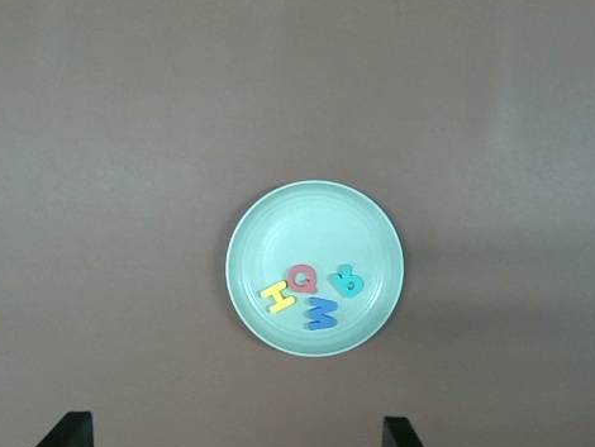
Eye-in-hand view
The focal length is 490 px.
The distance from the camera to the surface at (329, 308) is 57.0 cm.
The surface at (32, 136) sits 55.7 cm from the camera.
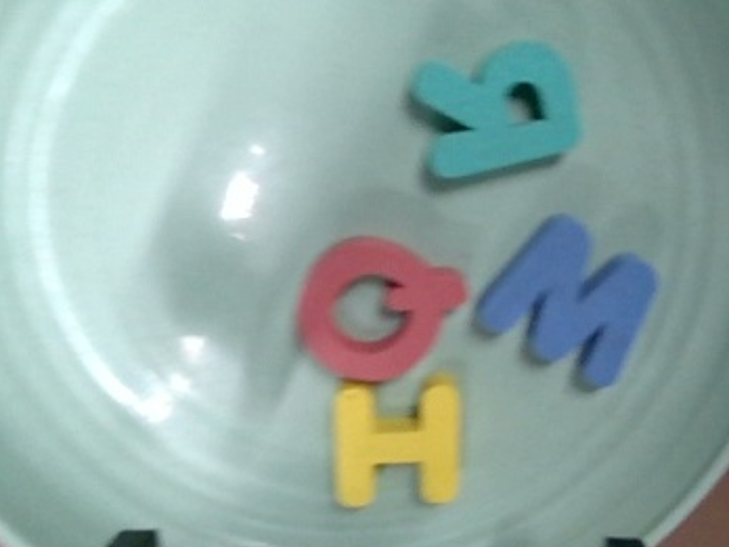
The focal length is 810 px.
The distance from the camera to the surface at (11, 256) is 18.9 cm.
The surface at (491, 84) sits 17.5 cm from the camera.
